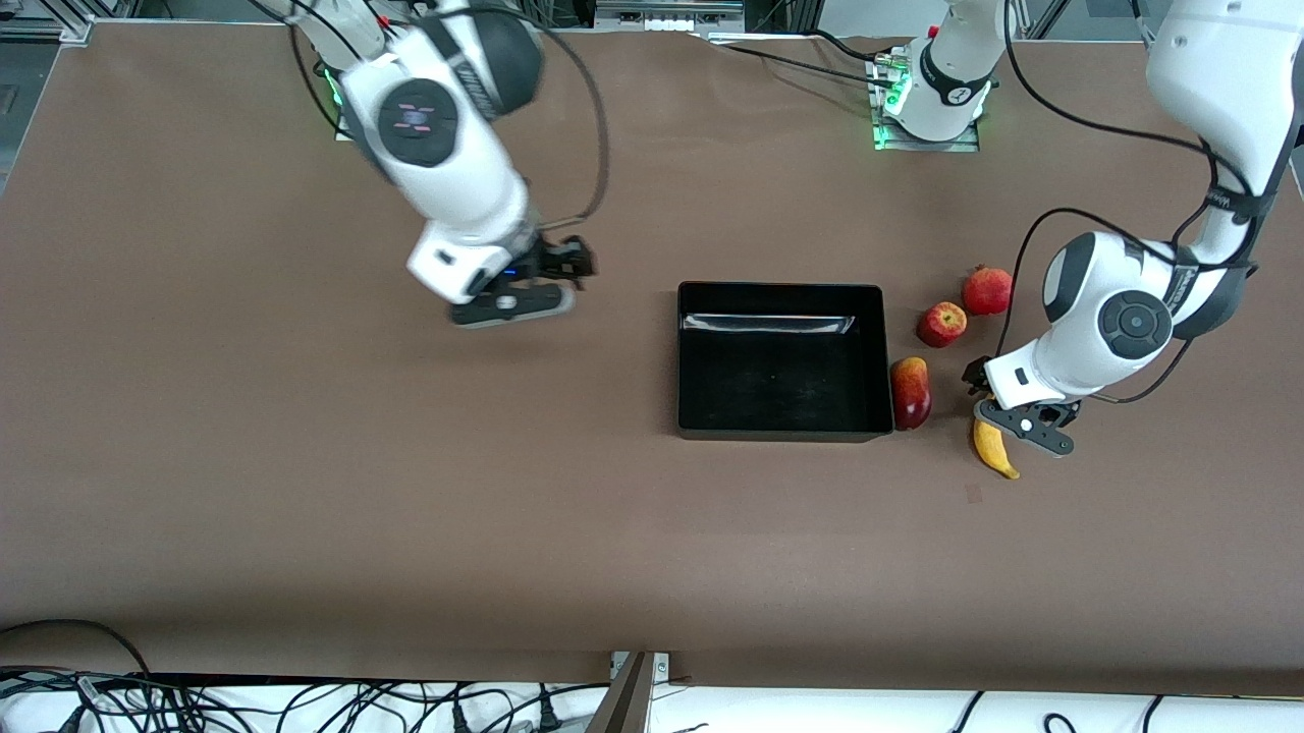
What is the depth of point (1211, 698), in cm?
95.8
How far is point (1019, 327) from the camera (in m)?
1.136
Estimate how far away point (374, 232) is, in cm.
119.6
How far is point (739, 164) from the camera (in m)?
1.237
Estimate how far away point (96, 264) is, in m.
1.173
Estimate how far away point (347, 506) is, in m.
1.038
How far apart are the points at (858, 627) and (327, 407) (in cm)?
90.2
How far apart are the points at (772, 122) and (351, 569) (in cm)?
106.5
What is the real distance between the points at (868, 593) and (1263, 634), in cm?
58.3
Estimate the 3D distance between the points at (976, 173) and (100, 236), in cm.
159.6
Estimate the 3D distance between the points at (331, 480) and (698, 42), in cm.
104.2
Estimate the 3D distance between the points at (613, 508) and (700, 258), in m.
0.463
